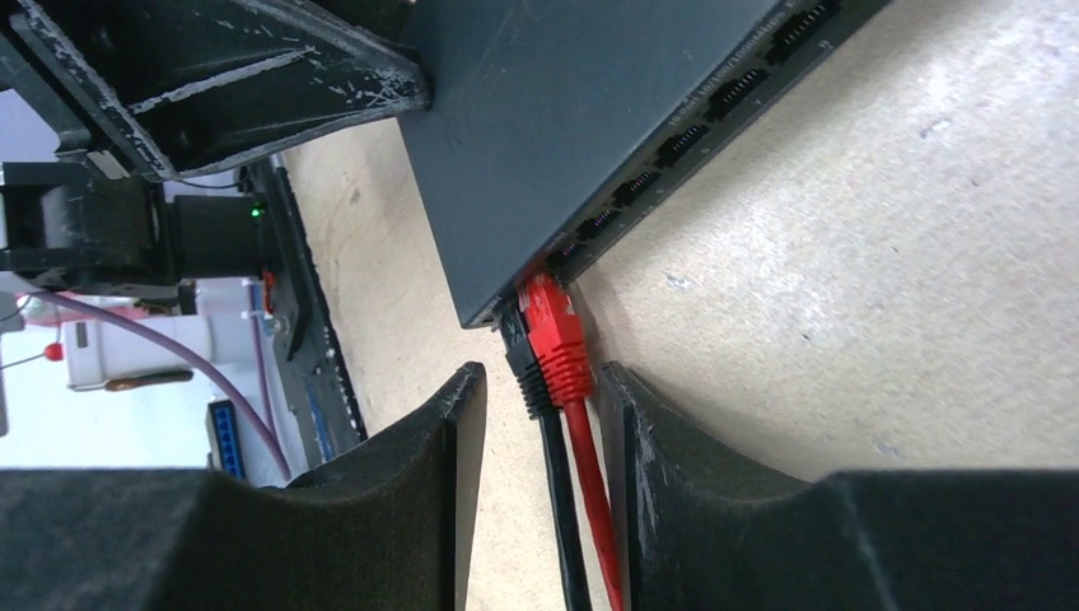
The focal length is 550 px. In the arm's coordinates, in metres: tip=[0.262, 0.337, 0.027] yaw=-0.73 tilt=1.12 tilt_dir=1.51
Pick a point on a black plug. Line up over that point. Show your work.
Black plug: pixel (518, 346)
Going straight down, the gripper lands at: (553, 409)
Gap right in the image ≈ -0.011 m
Gap up in the image ≈ 0.015 m
Image right, in the arm's axes = (cos(yaw), sin(yaw)) = (cos(-0.73), sin(-0.73)) = (0.745, -0.667)
Image up, in the arm's axes = (-sin(yaw), cos(yaw)) = (0.667, 0.745)
Move = gap right × image right + gap up × image up = -0.011 × (0.745, -0.667) + 0.015 × (0.667, 0.745) = (0.002, 0.019) m
New position = tip + move = (0.262, 0.337) + (0.002, 0.019) = (0.264, 0.356) m
Distance to move = √(0.002² + 0.019²) = 0.019 m
Lined up before the move (within 0.02 m)? 0.019 < 0.02, so yes
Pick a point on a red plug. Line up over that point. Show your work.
Red plug: pixel (556, 335)
Going straight down, the gripper lands at: (553, 409)
Gap right in the image ≈ 0.005 m
Gap up in the image ≈ 0.020 m
Image right, in the arm's axes = (cos(yaw), sin(yaw)) = (cos(-0.73), sin(-0.73)) = (0.745, -0.667)
Image up, in the arm's axes = (-sin(yaw), cos(yaw)) = (0.667, 0.745)
Move = gap right × image right + gap up × image up = 0.005 × (0.745, -0.667) + 0.020 × (0.667, 0.745) = (0.017, 0.012) m
New position = tip + move = (0.262, 0.337) + (0.017, 0.012) = (0.279, 0.349) m
Distance to move = √(0.017² + 0.012²) = 0.021 m
Lined up before the move (within 0.02 m)? 0.021 ≥ 0.02, so no
